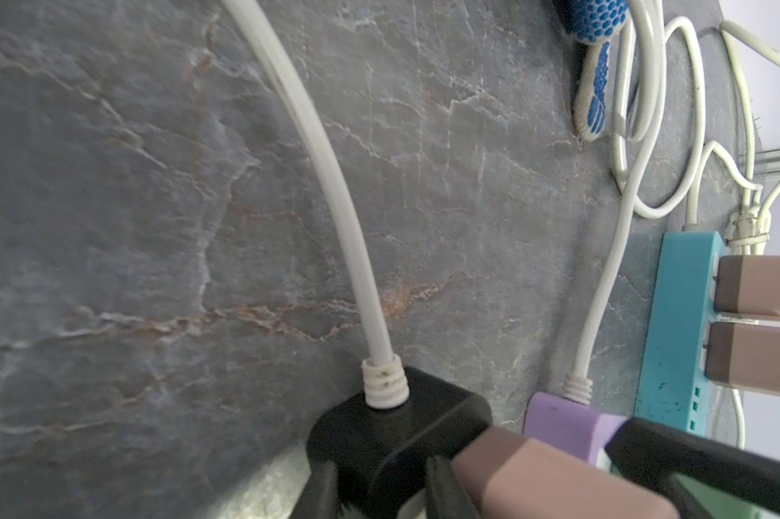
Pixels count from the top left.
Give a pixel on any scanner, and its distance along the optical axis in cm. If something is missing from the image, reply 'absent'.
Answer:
absent
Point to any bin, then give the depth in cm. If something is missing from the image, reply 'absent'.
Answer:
absent
At which pixel can you see a plug, and how far away, in cm? If something is missing from the image, reply 'absent'.
Answer:
(x=567, y=517), 7.7 cm
